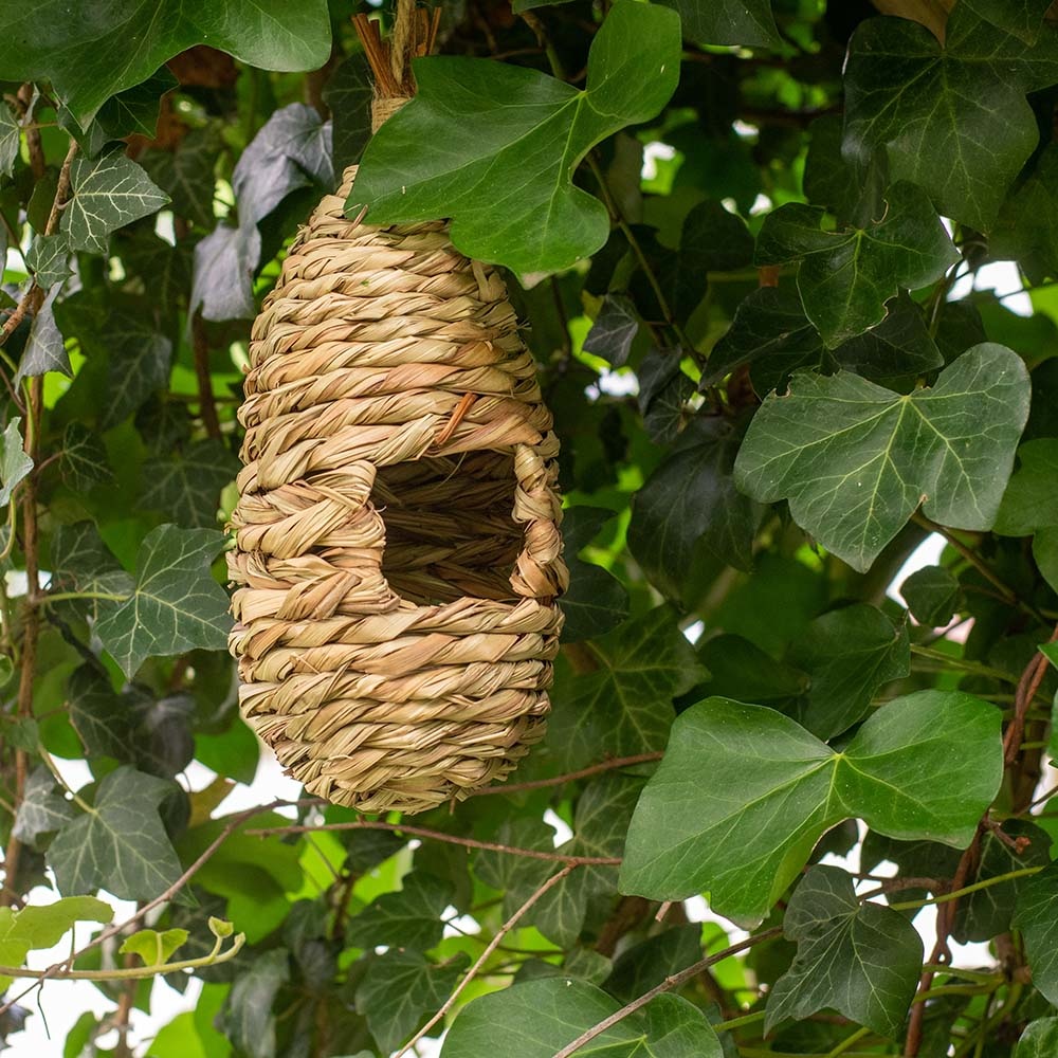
Give me the depth of the spot at (915,743). [centimeters] Roughly is fine. -> 53
Give me the depth of the green ivy leaf seen at (802,792). [centimeters] Roughly is fine. -> 54
Give me the depth of the nest entrance hole seen at (450,527). [centimeters] Roughly is fine. -> 66
Give me the depth of the thin brown twig seen at (437,838). [centimeters] Roughly is fine. -> 67
Give me the depth of the spot at (238,29). [centimeters] Roughly is fine. -> 54
